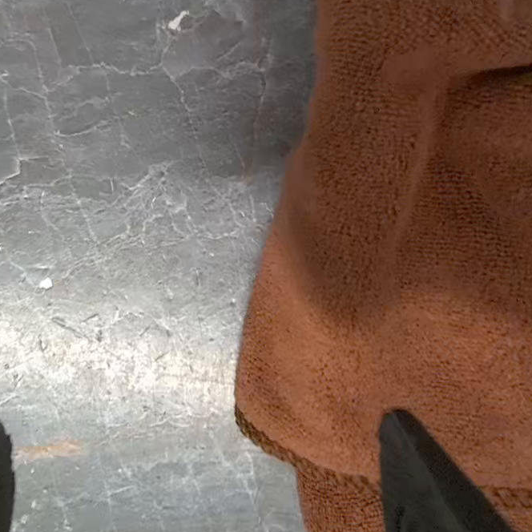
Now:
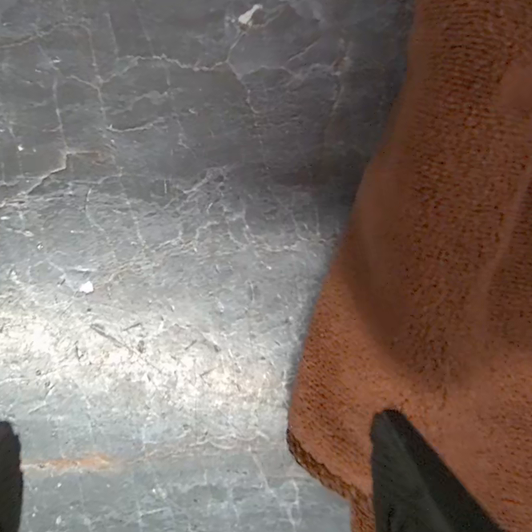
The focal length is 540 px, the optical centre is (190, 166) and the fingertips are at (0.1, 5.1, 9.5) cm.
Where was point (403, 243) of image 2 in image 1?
[311, 221]
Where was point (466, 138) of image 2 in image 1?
[356, 122]
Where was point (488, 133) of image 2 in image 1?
[375, 116]
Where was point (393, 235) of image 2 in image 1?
[303, 215]
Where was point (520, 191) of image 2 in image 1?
[416, 167]
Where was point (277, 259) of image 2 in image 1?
[218, 246]
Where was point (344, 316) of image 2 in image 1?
[274, 293]
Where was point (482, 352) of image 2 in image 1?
[393, 317]
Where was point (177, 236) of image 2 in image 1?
[125, 230]
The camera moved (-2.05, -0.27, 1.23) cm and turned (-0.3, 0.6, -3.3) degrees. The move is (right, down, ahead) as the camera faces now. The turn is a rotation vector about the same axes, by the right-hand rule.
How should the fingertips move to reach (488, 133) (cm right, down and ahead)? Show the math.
Same point in image 1: (375, 116)
Lens distortion: small
Without the rotation = (375, 116) rotated by (0.3, -0.6, 3.3) degrees = (371, 124)
Disparity in x = 371 − 488 = -117 px
Pixels from centre = 371 − 190 = 181 px
Depth = (focal length × move right − pixels from centre × move ahead) ÷ disparity = (540 × (-2.05) − 181 × 1.23) ÷ (-117) = (-1107 − 222.63) ÷ (-117) = -1329.63 ÷ (-117) = 11.4 cm
Right of the camera = (x − centre x) × depth ÷ focal length = (488 − 190) × 11.4 ÷ 540 = 6.3 cm
Down from the camera = (y − centre y) × depth ÷ focal length = (133 − 166) × 11.4 ÷ 540 = -0.7 cm
Offset = (right, down, depth) − fingertips = (6.3, -0.7, 11.4) − (0.1, 5.1, 9.5) = (6.2, -5.8, 1.9) cm
Would closing now pinch that exact spot? no
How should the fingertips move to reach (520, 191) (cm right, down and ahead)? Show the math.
Same point in image 1: (416, 167)
Lens distortion: small
Without the rotation = (416, 167) rotated by (0.3, -0.6, 3.3) degrees = (409, 177)
Disparity in x = 409 − 520 = -111 px
Pixels from centre = 409 − 190 = 219 px
Depth = (focal length × move right − pixels from centre × move ahead) ÷ disparity = (540 × (-2.05) − 219 × 1.23) ÷ (-111) = (-1107 − 269.37) ÷ (-111) = -1376.37 ÷ (-111) = 12.4 cm
Right of the camera = (x − centre x) × depth ÷ focal length = (520 − 190) × 12.4 ÷ 540 = 7.6 cm
Down from the camera = (y − centre y) × depth ÷ focal length = (191 − 166) × 12.4 ÷ 540 = 0.6 cm
Offset = (right, down, depth) − fingertips = (7.6, 0.6, 12.4) − (0.1, 5.1, 9.5) = (7.5, -4.5, 2.9) cm
Would closing now pinch that exact spot? no
